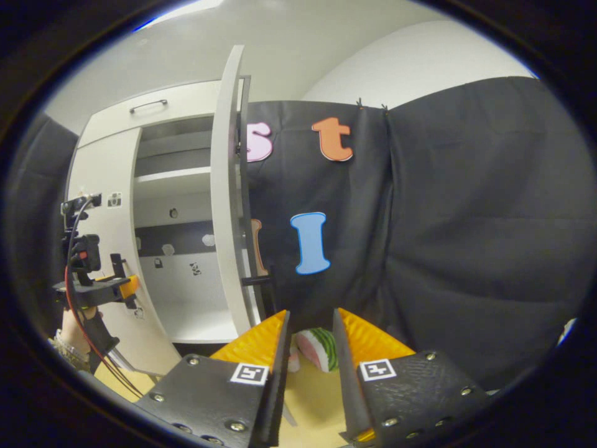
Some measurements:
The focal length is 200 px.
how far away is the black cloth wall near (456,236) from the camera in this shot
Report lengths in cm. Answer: 54.8 cm
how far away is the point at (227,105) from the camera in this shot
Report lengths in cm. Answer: 15.0 cm
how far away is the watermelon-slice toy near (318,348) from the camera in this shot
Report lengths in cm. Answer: 52.2 cm
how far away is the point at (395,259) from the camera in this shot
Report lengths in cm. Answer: 78.2 cm
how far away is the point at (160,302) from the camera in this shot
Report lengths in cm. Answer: 48.0 cm
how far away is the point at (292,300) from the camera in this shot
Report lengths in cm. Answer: 75.7 cm
